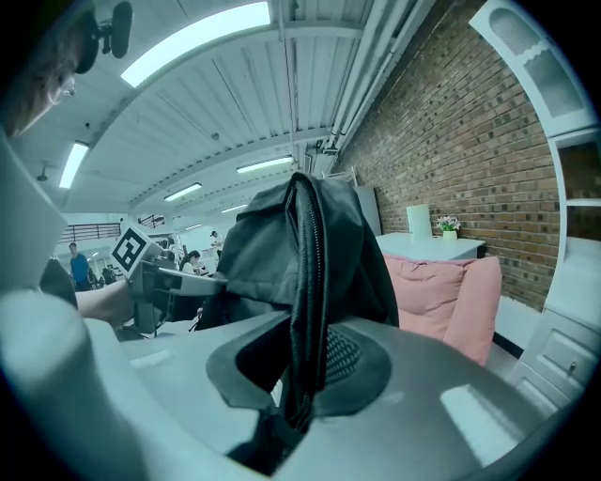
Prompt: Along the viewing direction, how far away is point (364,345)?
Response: Point (364,345) sits about 6.0 cm away.

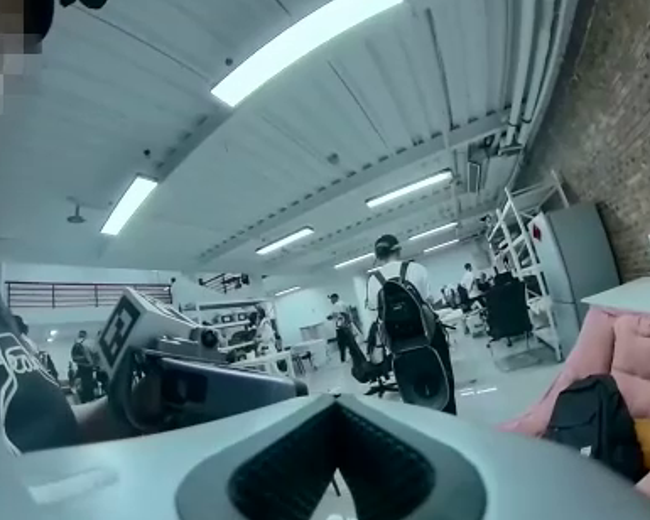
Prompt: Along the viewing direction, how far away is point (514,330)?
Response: Point (514,330) sits about 245.5 cm away.

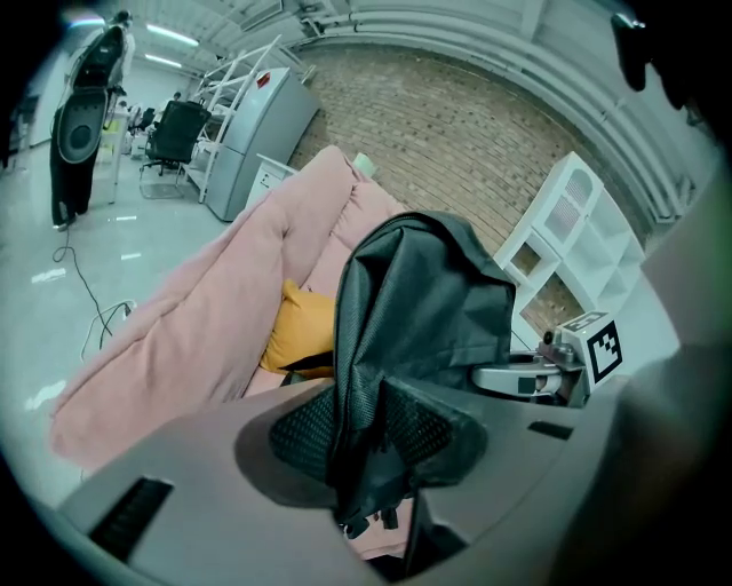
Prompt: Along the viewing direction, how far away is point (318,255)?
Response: Point (318,255) sits about 40.3 cm away.

